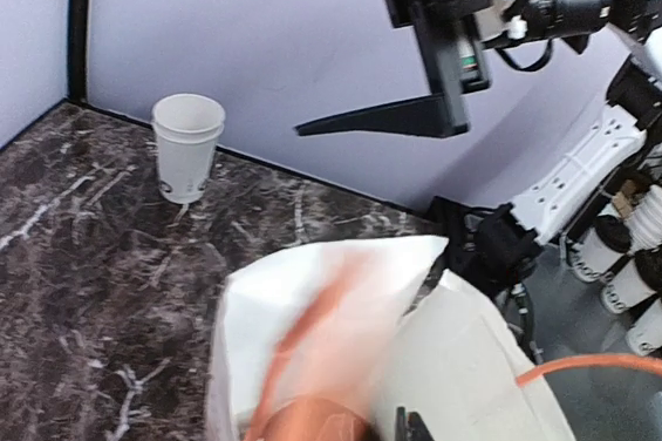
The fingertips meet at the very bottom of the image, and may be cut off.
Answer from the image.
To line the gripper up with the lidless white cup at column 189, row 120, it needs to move 22 centimeters to the left.
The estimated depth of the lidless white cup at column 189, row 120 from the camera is 44 centimeters.
